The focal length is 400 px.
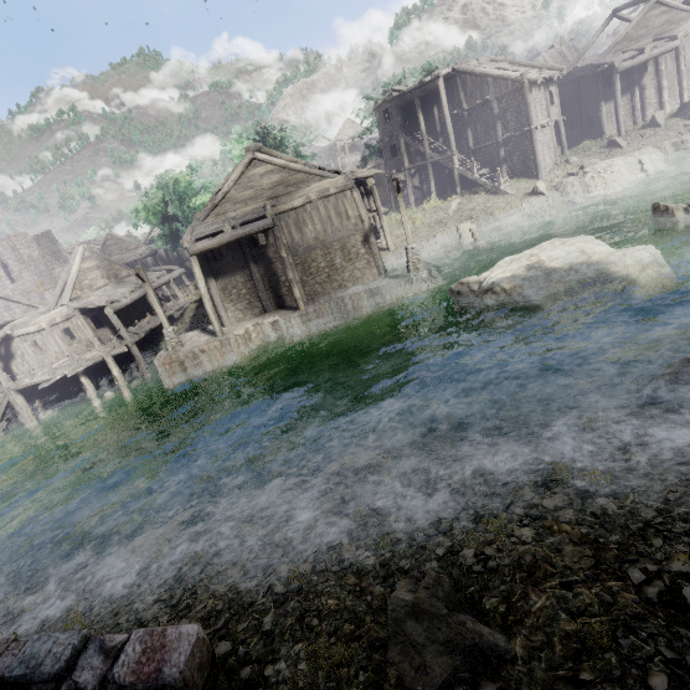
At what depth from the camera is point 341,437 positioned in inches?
429

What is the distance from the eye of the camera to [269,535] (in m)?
7.71

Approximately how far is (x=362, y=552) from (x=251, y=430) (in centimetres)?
786

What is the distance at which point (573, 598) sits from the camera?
449 centimetres

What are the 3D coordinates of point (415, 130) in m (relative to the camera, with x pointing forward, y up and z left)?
(33.94, 18.24, -5.92)

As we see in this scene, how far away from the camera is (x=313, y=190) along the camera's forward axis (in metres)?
21.8

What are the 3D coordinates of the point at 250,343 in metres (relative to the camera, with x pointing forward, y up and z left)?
(22.01, 0.12, 5.33)

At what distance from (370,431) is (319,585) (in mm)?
4967

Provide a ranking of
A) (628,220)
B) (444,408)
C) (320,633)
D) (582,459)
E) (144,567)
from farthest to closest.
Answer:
(628,220) → (444,408) → (144,567) → (582,459) → (320,633)

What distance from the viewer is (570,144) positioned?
3384cm

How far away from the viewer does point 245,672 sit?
16.1 feet

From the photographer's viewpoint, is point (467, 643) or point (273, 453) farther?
point (273, 453)

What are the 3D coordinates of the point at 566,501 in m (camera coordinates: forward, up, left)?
(6.00, -2.32, -3.27)

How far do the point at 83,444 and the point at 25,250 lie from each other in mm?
30387

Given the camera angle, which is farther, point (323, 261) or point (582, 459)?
point (323, 261)

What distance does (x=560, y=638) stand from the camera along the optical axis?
13.5 ft

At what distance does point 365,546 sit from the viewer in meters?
6.48

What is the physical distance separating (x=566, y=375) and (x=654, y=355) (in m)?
1.95

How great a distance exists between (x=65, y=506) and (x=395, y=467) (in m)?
11.4

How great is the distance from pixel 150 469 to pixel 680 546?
13458 mm

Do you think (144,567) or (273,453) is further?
(273,453)

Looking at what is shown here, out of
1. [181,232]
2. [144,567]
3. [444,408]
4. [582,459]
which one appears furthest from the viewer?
[181,232]

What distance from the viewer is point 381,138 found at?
115 feet
